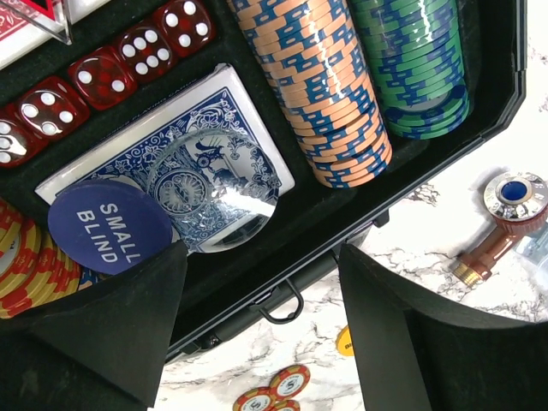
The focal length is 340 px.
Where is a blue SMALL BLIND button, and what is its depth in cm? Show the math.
Location: (107, 226)
Edges: (63, 250), (150, 196)
Size in pixels = √((150 - 63)² + (250 - 196)²) = 102 px
True size ≈ 4.2 cm
Distance = focal length × true size / size in pixels = 340 × 4.2 / 102 = 14.0 cm
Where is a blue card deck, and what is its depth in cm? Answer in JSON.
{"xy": [250, 135], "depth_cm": 14.2}
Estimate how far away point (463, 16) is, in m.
0.14
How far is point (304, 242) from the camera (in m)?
0.16
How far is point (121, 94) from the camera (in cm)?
12.3
